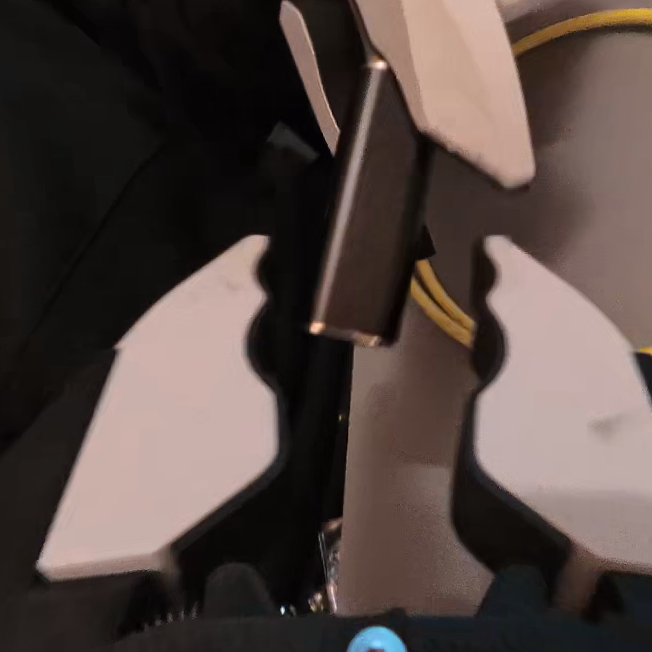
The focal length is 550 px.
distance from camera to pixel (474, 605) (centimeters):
21.0
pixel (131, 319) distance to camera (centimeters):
26.8
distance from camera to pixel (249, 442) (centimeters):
7.9
